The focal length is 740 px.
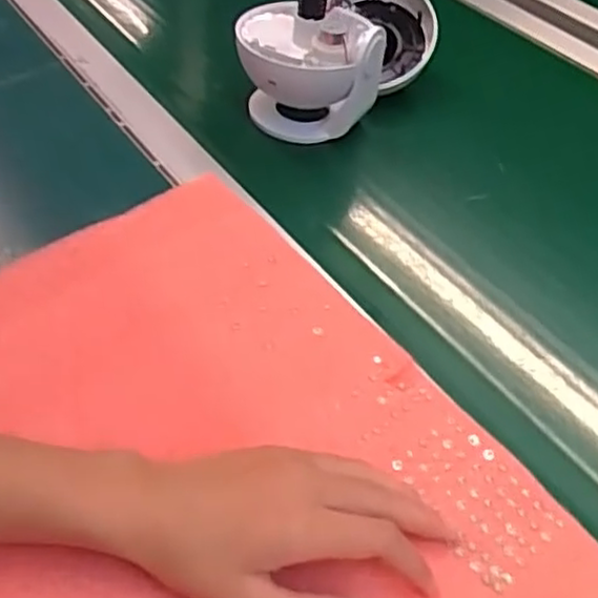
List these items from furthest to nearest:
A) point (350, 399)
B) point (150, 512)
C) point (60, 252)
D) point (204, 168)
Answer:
point (204, 168) → point (60, 252) → point (350, 399) → point (150, 512)

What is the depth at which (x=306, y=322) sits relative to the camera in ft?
1.524

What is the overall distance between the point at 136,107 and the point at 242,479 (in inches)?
14.95

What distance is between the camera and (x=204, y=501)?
1.118ft

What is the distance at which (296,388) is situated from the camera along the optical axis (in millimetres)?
432

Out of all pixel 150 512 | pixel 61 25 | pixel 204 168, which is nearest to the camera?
pixel 150 512

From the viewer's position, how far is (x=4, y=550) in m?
0.353

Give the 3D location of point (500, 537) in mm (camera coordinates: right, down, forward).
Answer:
(99, 116, 381)

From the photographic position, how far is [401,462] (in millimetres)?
404

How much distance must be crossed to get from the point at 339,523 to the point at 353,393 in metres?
0.103

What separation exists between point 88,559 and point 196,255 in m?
0.208

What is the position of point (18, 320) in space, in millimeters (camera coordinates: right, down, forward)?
(-170, 12, 447)

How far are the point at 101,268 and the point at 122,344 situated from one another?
0.207 feet

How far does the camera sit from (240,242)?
0.504 m

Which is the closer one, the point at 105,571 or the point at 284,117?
the point at 105,571

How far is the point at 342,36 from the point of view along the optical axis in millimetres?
546

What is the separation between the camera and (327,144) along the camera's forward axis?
2.026 ft

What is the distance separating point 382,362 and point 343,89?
0.809ft

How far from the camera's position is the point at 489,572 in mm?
369

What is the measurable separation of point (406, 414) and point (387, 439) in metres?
0.020

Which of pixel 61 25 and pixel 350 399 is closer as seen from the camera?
pixel 350 399

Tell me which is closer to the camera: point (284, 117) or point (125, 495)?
point (125, 495)

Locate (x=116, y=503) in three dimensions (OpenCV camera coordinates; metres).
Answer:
(-0.081, 0.090, 0.337)
